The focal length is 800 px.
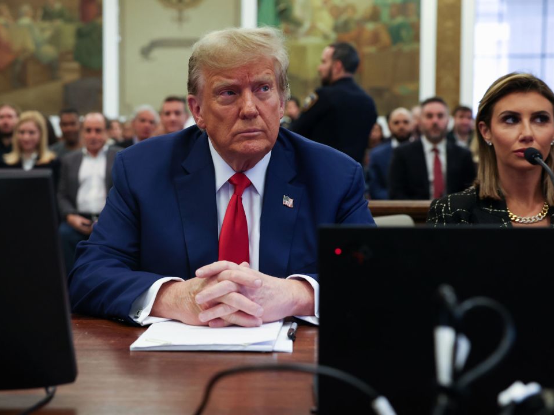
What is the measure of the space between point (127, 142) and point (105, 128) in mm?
667

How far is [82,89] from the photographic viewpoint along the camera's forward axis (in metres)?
12.9

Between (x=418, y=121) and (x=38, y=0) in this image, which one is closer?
(x=418, y=121)

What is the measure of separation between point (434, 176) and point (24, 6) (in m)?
8.59

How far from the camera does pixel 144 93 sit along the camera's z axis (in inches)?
505

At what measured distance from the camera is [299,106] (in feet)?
34.3

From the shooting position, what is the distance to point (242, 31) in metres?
2.16

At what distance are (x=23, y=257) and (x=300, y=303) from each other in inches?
32.9

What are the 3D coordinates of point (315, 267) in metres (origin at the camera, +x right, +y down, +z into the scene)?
(0.10, 0.16, 2.18)

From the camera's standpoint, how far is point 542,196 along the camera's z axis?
2.71 metres

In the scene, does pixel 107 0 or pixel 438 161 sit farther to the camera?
pixel 107 0

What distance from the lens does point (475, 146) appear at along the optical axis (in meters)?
7.74

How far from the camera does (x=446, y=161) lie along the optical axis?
264 inches

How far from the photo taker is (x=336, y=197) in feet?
7.26

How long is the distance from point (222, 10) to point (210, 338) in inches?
467

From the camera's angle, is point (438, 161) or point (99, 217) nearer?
point (99, 217)

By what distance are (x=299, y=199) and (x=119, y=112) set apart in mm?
11098

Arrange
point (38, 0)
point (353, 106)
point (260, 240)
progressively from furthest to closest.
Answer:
point (38, 0) → point (353, 106) → point (260, 240)

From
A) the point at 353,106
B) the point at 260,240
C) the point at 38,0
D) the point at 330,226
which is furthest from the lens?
the point at 38,0

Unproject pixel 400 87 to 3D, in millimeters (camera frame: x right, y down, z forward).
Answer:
(1989, -1926, 12893)

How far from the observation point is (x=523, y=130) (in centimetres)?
264

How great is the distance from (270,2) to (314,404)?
12333 mm

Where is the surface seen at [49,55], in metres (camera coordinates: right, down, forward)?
(-3.75, -2.50, 12.96)
